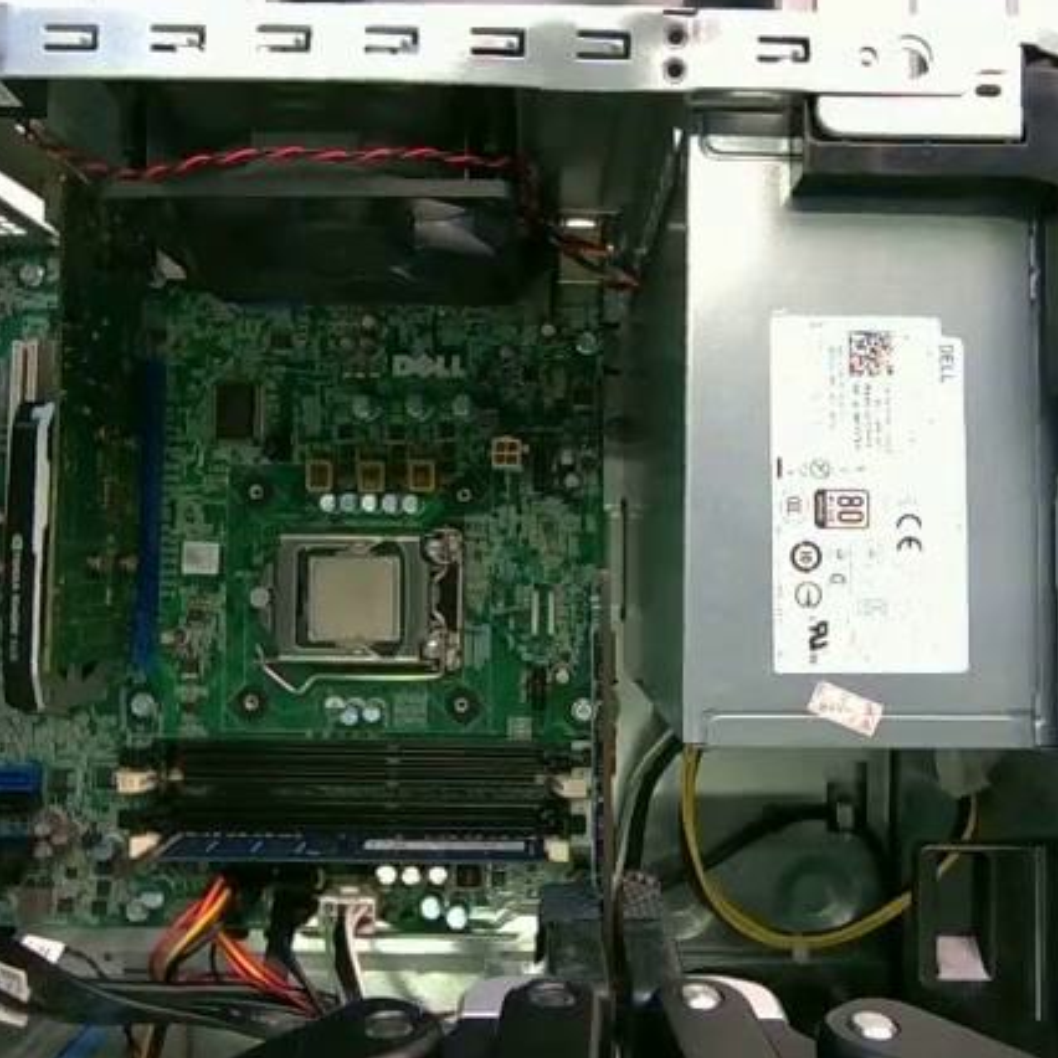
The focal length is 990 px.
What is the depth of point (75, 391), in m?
0.292
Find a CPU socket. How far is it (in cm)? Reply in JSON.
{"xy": [363, 602], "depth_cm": 34.7}
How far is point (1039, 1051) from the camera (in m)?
0.213
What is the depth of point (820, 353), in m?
0.216
